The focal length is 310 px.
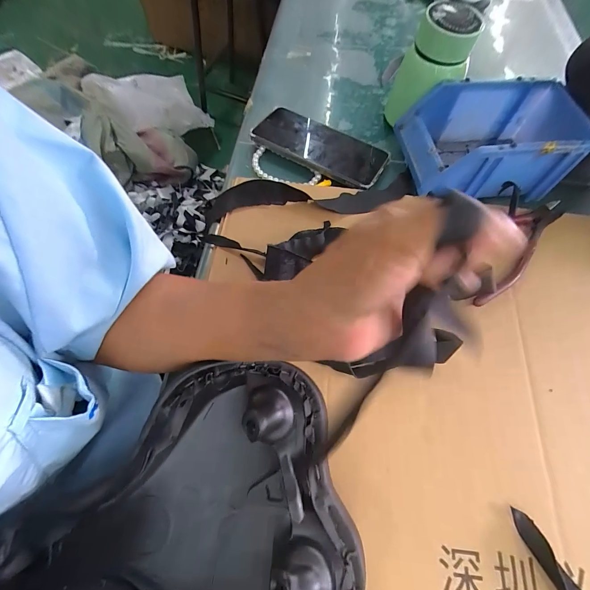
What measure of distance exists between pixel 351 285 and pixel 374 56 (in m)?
0.555

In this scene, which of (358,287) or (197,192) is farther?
(197,192)

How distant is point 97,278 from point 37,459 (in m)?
0.120

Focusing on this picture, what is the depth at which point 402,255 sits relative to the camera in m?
0.133

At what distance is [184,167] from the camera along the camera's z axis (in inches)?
47.58

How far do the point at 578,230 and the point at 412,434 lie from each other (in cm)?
30.2

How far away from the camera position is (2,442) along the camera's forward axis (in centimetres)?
15.3

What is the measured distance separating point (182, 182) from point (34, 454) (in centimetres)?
127.5

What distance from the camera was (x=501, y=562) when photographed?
0.699 feet

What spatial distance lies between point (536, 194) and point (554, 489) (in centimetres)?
30.9

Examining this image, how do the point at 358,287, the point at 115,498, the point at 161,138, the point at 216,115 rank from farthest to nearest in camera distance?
the point at 216,115 > the point at 161,138 > the point at 115,498 > the point at 358,287

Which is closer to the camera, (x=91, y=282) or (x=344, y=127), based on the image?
(x=91, y=282)

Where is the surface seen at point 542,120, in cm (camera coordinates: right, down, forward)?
(32.1, -22.6, 40.0)

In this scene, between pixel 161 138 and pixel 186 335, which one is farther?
pixel 161 138

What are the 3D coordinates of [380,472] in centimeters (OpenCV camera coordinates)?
(6.6, 13.7, 23.8)

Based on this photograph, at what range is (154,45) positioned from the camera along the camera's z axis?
6.420 ft

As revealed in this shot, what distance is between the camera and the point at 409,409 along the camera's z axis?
243mm

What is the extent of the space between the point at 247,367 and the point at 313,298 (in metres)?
0.091

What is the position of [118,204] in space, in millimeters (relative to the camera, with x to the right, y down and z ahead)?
(-119, -62, 208)

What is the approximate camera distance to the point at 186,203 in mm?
1210

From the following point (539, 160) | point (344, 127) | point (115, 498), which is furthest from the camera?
point (344, 127)

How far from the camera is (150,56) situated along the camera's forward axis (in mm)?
1991

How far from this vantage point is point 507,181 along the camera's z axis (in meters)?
0.344
